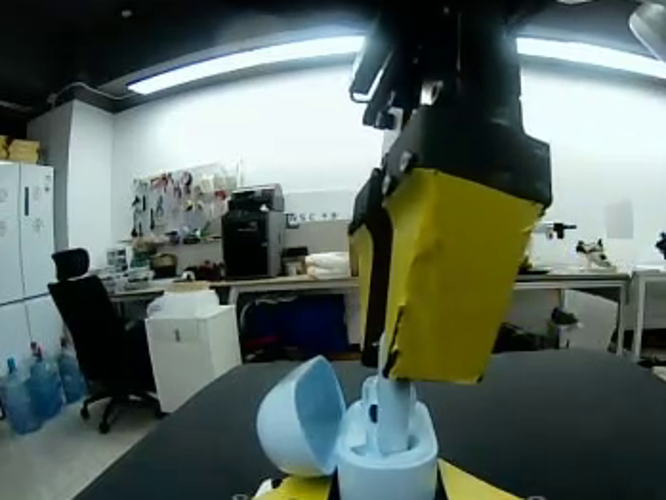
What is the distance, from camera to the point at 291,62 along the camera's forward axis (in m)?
3.280

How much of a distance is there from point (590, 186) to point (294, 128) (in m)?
2.453

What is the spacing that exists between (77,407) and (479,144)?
319.6 cm

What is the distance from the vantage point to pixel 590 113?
2773 mm

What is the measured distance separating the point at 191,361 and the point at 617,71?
406.2 cm

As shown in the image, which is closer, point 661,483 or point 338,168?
point 661,483

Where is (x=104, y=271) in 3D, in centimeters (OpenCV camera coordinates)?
(-210.1, 11.8, 325.9)

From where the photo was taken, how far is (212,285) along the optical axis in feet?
8.834

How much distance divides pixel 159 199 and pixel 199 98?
98.6 cm

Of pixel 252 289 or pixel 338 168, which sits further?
pixel 338 168

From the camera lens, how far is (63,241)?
9.789 ft

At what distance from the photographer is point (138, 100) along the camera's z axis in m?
3.564

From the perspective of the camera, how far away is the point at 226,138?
3.358 meters

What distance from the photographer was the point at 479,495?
0.076 m

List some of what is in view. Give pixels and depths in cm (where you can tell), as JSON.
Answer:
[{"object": "light blue earbud case", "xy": [388, 479], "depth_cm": 7.7}, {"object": "small pale earbud", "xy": [376, 388]}]

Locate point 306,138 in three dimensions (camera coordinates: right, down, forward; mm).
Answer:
(-234, -916, 3218)

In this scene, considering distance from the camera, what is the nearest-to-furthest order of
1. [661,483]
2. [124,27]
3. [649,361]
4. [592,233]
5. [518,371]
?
[661,483]
[518,371]
[649,361]
[592,233]
[124,27]

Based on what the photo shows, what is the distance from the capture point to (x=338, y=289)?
9.952ft
